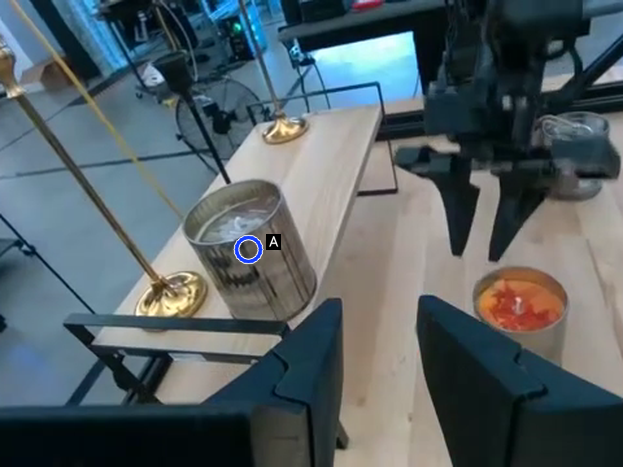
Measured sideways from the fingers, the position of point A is 7 cm left.
